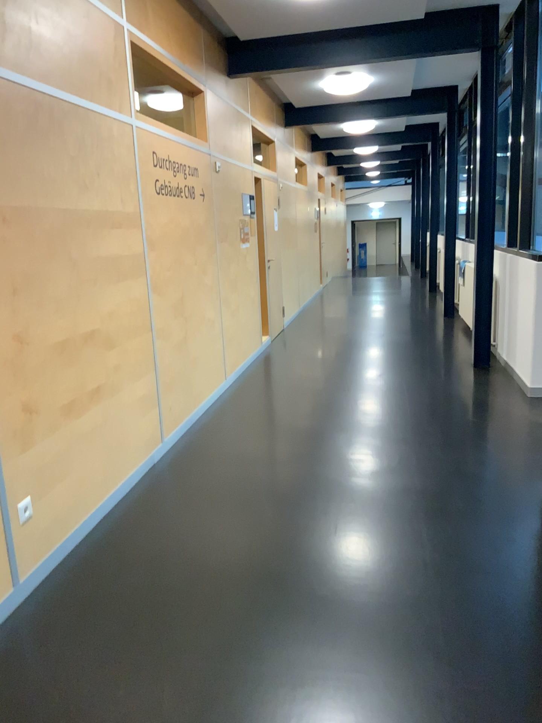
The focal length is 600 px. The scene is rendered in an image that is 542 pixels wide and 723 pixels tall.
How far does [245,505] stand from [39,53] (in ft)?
7.73

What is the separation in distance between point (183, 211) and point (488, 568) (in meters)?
3.09

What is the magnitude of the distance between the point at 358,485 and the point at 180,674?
63.4 inches

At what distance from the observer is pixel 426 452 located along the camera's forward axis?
12.4 ft

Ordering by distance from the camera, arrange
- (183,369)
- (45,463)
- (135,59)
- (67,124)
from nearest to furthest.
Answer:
(45,463) < (67,124) < (135,59) < (183,369)

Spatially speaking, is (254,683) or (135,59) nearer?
(254,683)

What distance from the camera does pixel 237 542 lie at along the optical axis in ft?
9.22

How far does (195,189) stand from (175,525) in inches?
106

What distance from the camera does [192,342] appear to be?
4.57 meters

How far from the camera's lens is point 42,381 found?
256 centimetres

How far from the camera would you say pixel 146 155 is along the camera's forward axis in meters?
3.74

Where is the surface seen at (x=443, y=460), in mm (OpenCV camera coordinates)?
(1051, 647, 3645)

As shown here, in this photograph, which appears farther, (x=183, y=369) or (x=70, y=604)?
(x=183, y=369)

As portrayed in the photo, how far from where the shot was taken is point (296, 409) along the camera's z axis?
4852mm

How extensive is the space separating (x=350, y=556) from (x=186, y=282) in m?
2.45

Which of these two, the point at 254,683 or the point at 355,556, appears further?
the point at 355,556

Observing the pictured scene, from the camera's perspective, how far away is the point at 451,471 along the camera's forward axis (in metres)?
3.47

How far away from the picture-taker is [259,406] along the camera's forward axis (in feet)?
16.4

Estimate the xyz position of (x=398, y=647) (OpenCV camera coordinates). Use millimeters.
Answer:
(440, 1004, 2062)

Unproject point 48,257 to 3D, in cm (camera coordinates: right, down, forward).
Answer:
(-96, -42, 261)

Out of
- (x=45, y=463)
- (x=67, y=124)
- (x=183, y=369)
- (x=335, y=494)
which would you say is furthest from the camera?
(x=183, y=369)

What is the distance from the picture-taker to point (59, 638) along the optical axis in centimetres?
220

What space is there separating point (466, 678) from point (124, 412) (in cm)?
218
